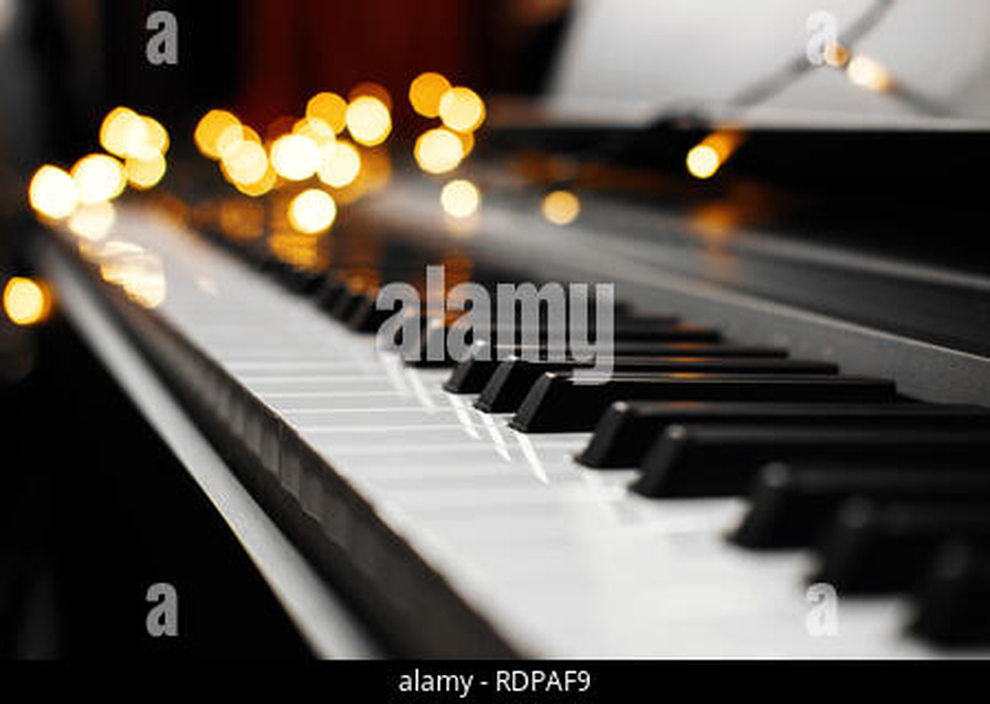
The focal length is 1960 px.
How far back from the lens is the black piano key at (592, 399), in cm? 42.3 cm
